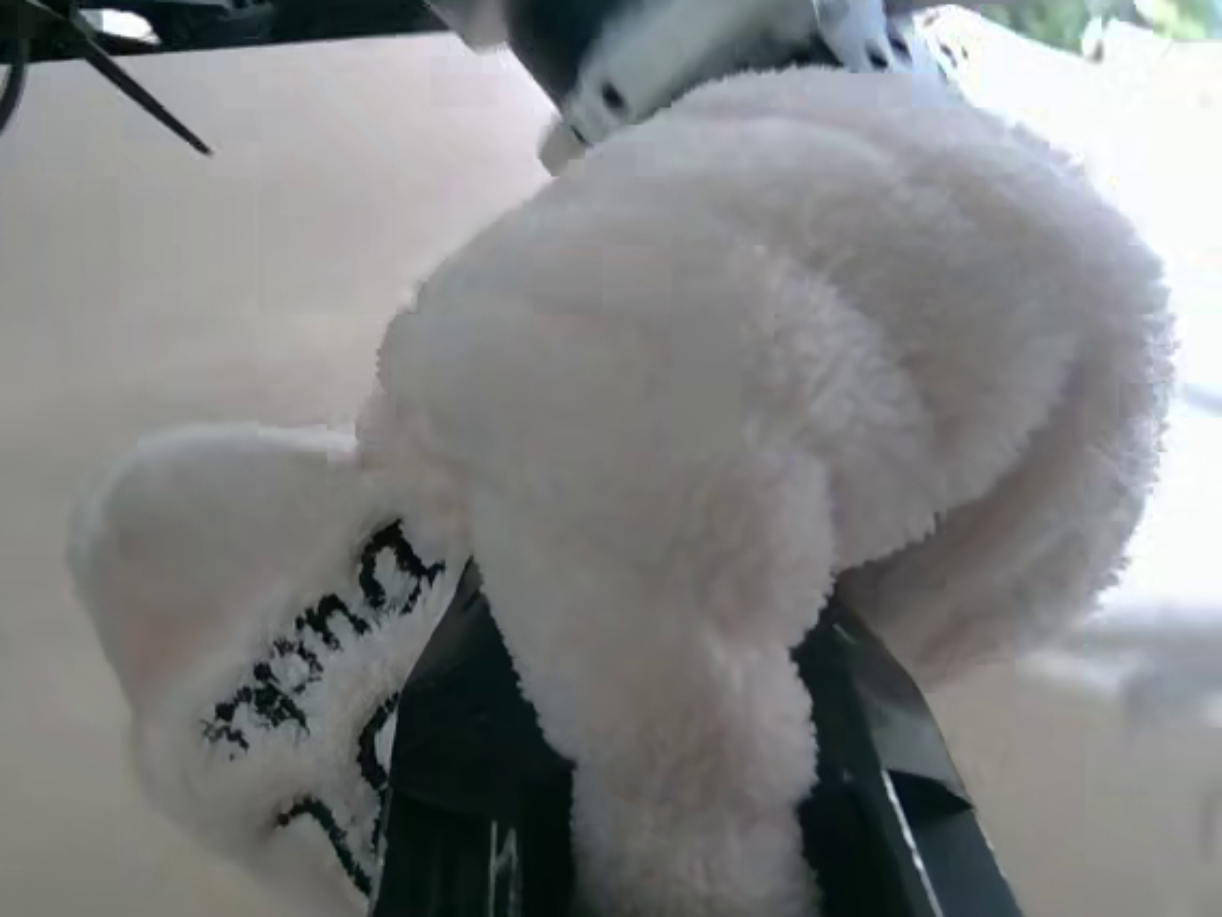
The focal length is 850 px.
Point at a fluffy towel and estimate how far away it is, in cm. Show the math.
Location: (818, 336)
Opposite edges: (468, 245), (812, 771)
Size in pixels = sqrt((812 - 468)**2 + (771 - 245)**2) = 628 px
True size ~ 4.7 cm
Distance = focal length * true size / size in pixels = 850 * 4.7 / 628 = 6.4 cm
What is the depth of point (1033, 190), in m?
0.063
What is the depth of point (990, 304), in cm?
6.2
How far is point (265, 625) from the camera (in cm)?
11.8
